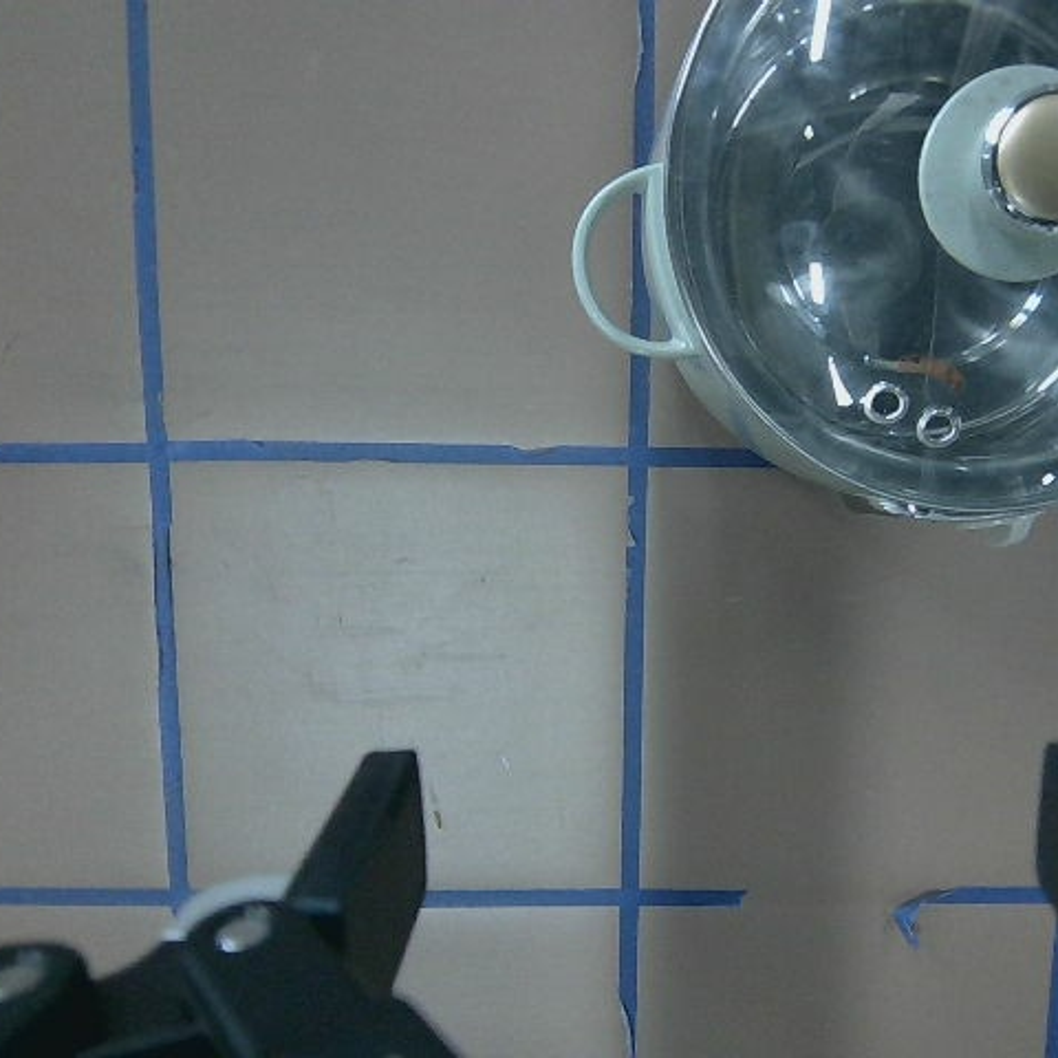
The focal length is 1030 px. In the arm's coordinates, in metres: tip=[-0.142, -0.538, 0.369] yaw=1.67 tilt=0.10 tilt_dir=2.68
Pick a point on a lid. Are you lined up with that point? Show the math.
Lid: pixel (986, 241)
Spot straight below the gripper: (655, 515)
Error right in the picture ≈ 0.105 m
Error up in the picture ≈ 0.108 m
Picture right, in the arm's axes = (cos(yaw), sin(yaw)) = (cos(1.67), sin(1.67)) = (-0.099, 0.995)
Picture up, in the arm's axes = (-sin(yaw), cos(yaw)) = (-0.995, -0.099)
Move = error right × picture right + error up × picture up = 0.105 × (-0.099, 0.995) + 0.108 × (-0.995, -0.099) = (-0.118, 0.094) m
Goal = tip + move = (-0.142, -0.538) + (-0.118, 0.094) = (-0.260, -0.444) m
Distance to move = √((-0.118)² + 0.094²) = 0.151 m
Lined up (within 0.02 m)? 0.151 ≥ 0.02, so no
